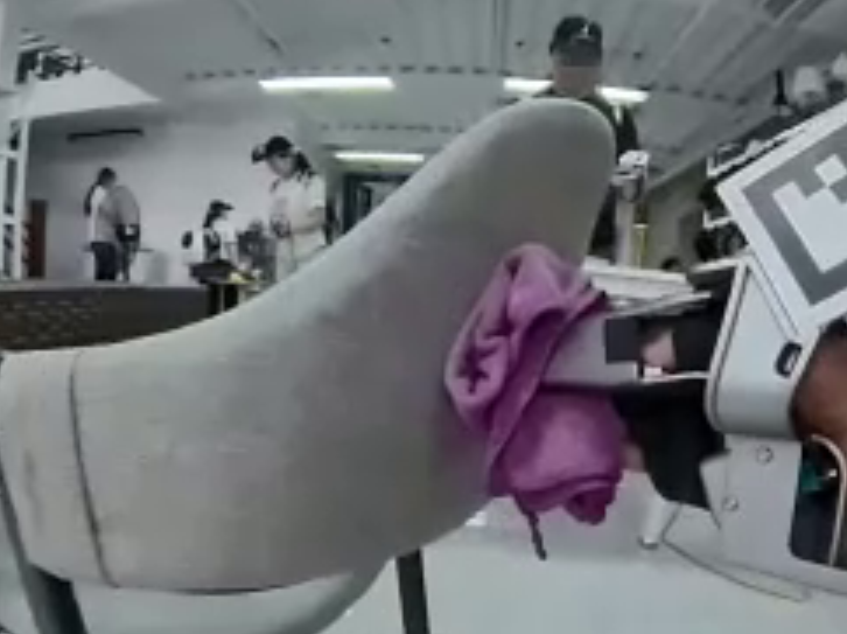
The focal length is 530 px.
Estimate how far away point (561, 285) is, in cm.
25.1
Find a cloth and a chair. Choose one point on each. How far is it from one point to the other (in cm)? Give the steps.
Cloth: pixel (533, 394), depth ≈ 26.0 cm
Chair: pixel (285, 422), depth ≈ 22.9 cm
Offset across the image ≈ 11.8 cm
Depth offset = 26.0 − 22.9 = 3.1 cm
Total distance = √(offset across the image² + depth offset²) = √(11.8² + 3.1²) = 12.2 cm
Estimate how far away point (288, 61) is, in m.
4.682
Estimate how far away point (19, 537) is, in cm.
24.7
